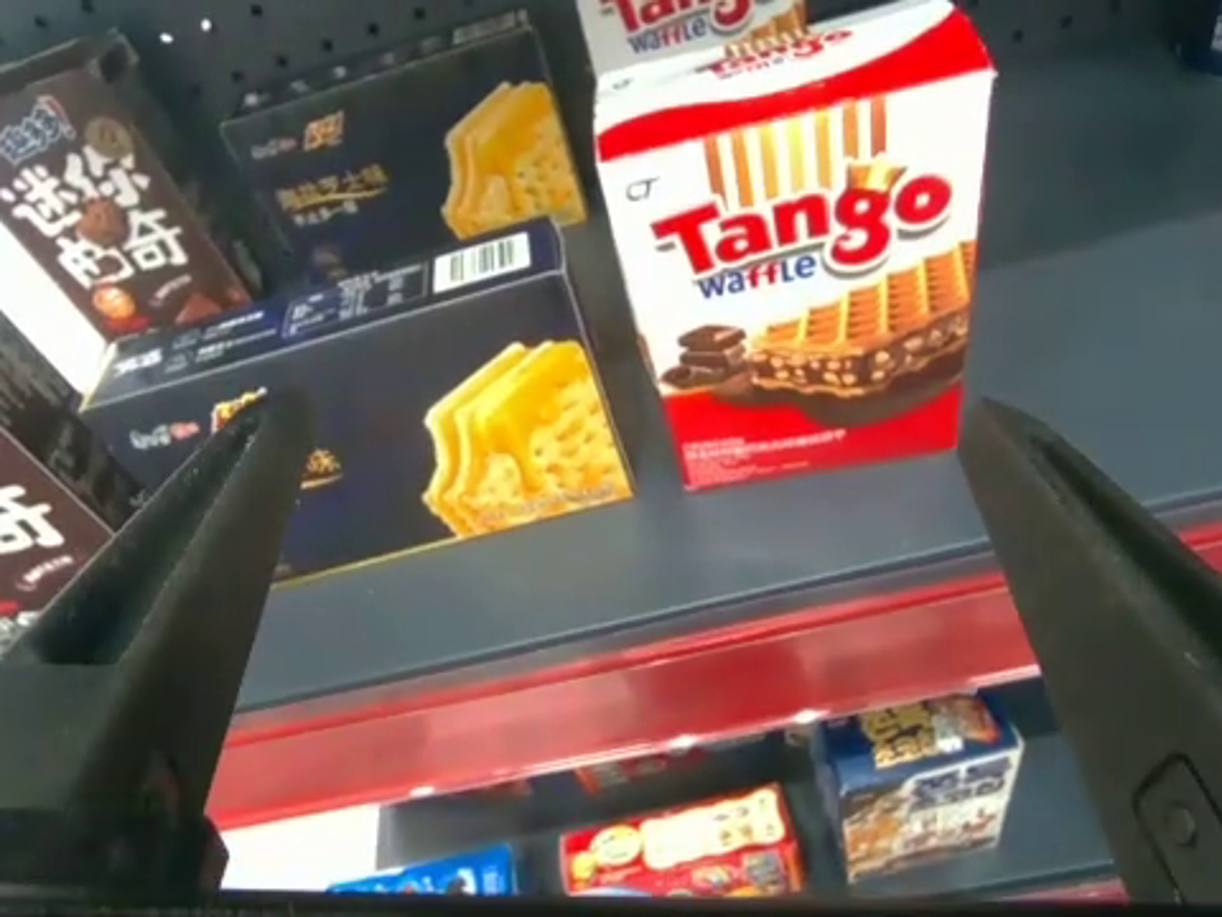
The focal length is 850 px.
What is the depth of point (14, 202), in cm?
40.1
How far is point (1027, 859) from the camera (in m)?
0.570
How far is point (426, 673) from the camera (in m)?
0.293
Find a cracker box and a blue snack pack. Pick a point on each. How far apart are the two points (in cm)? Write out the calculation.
Cracker box: at (787, 156), depth: about 21.5 cm
Blue snack pack: at (477, 874), depth: about 56.2 cm
Gap across the image: about 36.6 cm
Depth gap = 56.2 - 21.5 = 34.7 cm
Straight-line distance = sqrt(gap across the image^2 + depth gap^2) = sqrt(36.6^2 + 34.7^2) = 50.4 cm
